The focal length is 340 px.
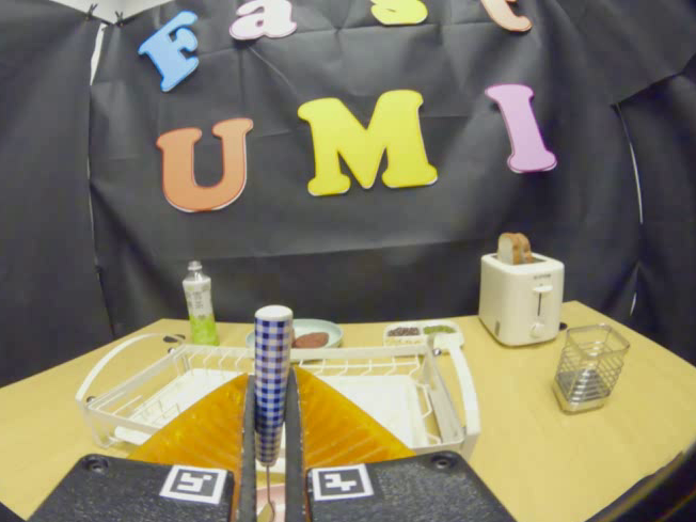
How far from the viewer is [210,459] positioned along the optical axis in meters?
0.07

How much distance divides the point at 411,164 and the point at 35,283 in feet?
3.71

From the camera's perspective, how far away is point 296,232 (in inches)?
37.23

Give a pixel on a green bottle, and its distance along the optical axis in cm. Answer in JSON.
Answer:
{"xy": [199, 305], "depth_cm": 65.8}

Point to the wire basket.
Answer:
[588, 367]

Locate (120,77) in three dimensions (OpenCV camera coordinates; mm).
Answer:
(-750, -734, 824)

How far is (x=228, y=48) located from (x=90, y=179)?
2.275ft

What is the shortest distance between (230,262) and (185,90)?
66.8 cm

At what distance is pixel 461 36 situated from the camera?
0.84 meters

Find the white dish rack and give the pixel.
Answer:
[135,391]

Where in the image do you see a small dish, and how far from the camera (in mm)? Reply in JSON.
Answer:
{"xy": [316, 335], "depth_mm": 710}

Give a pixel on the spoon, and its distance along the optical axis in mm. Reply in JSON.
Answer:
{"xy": [272, 375], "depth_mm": 113}

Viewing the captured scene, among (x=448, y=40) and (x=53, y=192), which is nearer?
(x=53, y=192)

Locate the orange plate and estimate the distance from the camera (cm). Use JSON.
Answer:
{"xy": [220, 428], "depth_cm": 9.1}

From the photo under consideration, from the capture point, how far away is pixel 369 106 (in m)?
0.90

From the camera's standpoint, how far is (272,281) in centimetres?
95.9

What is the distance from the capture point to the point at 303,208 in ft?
3.08

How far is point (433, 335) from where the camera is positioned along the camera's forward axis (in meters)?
0.69

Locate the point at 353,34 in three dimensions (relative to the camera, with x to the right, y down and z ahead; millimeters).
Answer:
(67, -815, 870)

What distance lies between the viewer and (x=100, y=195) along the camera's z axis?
0.86 meters

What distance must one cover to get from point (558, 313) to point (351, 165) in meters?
0.68
